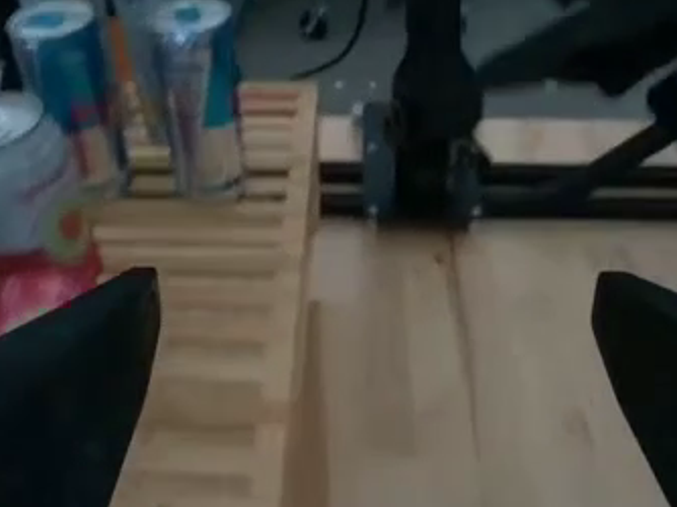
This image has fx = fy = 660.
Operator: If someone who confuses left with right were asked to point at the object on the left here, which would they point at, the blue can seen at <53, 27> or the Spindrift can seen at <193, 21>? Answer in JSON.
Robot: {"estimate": "the Spindrift can"}
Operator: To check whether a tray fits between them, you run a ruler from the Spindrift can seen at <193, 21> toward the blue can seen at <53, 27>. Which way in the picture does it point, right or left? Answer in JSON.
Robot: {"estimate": "left"}
